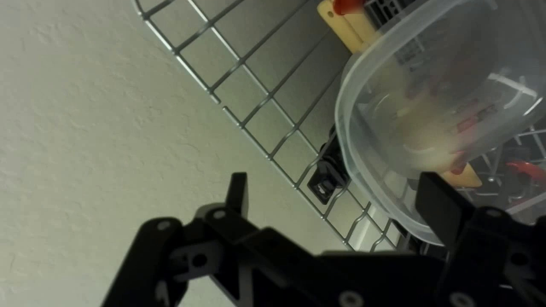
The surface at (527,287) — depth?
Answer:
11.3 centimeters
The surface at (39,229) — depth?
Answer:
28.6 centimeters
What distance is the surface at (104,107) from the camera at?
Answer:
33.2 centimeters
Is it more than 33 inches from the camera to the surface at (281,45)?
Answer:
no
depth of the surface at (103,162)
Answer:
32.4 centimeters
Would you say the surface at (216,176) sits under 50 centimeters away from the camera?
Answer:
yes
